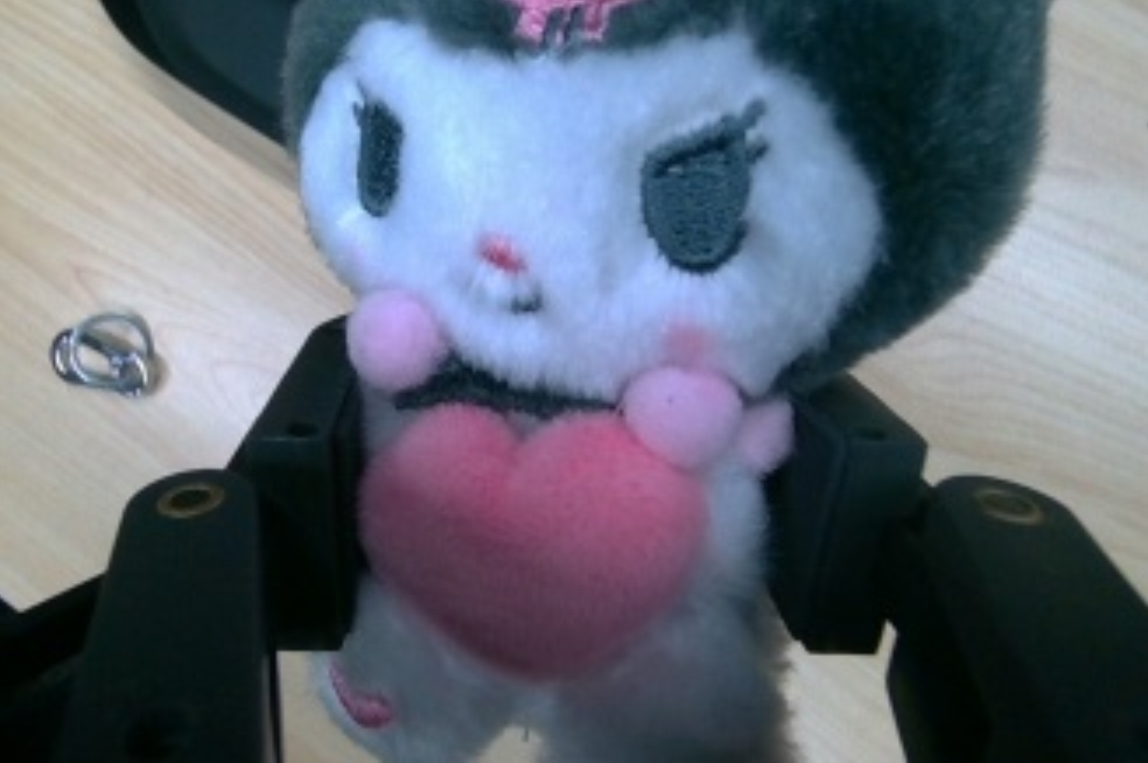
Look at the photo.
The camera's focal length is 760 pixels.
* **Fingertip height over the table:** 0.174 m
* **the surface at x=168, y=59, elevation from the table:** 0.000 m
